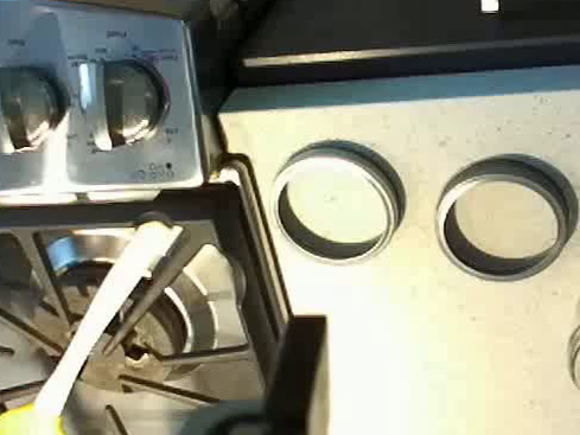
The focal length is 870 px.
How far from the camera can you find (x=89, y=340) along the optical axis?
647 mm

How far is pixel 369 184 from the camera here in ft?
1.859

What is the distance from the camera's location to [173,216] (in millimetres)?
581

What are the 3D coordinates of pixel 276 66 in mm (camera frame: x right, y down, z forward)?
(-7, -101, 599)

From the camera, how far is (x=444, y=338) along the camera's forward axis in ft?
2.057

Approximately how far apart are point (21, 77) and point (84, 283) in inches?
5.98

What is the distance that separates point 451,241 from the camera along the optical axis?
1.890ft

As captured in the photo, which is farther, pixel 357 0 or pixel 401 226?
pixel 357 0

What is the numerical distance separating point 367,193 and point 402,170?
0.031 m

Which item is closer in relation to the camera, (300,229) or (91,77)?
(91,77)

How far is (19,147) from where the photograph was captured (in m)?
0.577

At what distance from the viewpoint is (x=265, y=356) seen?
2.072ft

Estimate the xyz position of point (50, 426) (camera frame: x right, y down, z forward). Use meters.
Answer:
(-0.185, 0.164, 0.700)

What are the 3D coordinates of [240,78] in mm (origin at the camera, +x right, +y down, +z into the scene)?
(-32, -94, 608)

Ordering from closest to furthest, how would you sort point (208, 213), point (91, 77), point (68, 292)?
point (91, 77) → point (208, 213) → point (68, 292)

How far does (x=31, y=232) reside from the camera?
610mm

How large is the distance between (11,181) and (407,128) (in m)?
0.267

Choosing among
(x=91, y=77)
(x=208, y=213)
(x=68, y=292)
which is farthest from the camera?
(x=68, y=292)

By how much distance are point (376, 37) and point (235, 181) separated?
0.138 meters

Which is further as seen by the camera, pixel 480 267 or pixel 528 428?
pixel 528 428

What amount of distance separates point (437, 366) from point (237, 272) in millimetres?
170

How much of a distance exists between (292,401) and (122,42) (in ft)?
1.543

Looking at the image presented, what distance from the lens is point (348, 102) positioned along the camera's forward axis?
0.556 meters
